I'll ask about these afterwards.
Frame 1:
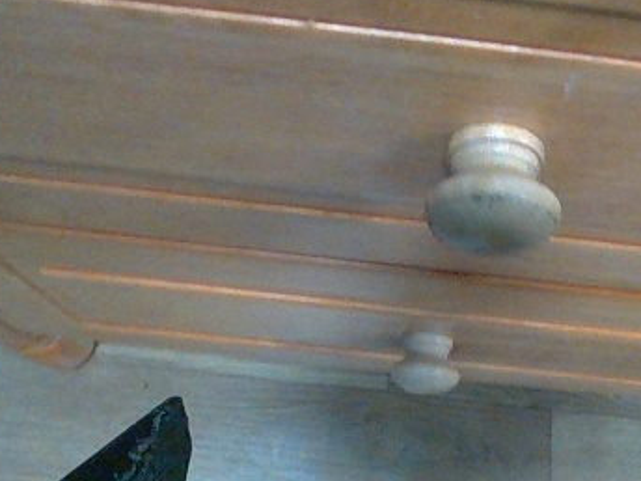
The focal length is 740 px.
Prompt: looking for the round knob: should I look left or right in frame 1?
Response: right

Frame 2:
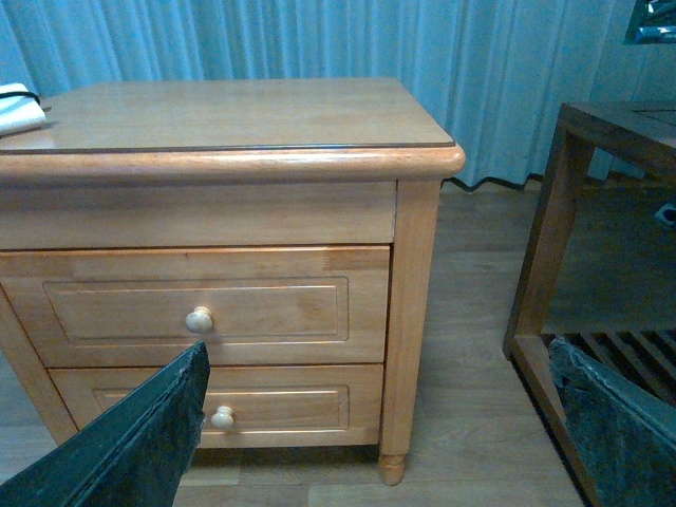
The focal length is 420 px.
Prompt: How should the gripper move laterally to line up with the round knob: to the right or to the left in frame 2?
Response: left

